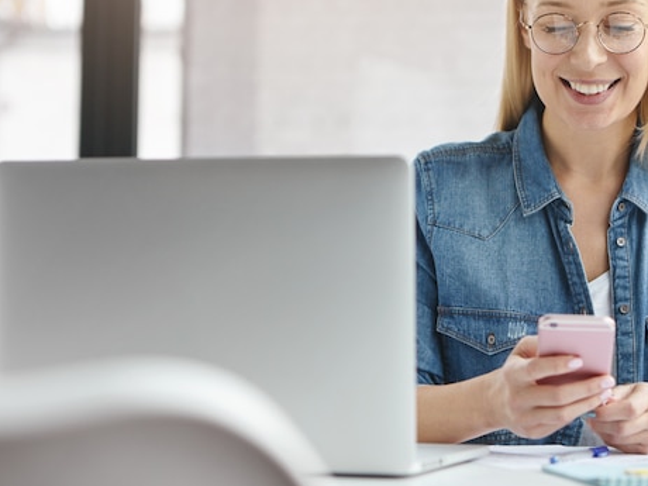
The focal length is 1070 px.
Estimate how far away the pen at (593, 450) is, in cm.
122.8
